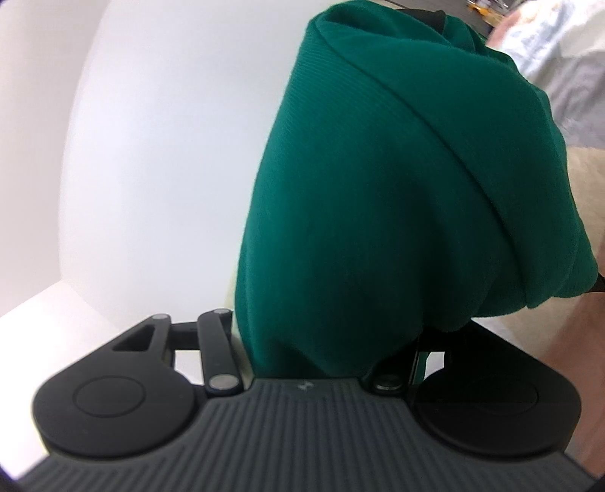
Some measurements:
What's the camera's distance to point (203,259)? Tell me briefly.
4.2 ft from the camera.
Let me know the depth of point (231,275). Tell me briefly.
Roughly 4.0 ft from the viewpoint.
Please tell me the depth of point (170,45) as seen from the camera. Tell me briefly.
Point (170,45) sits about 3.2 ft away.
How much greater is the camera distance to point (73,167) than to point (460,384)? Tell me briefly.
It's 3.9 ft farther away.
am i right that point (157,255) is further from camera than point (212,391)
Yep
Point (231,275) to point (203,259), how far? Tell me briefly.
That's roughly 0.6 ft.
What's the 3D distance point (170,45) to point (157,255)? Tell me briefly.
That's roughly 3.5 ft.
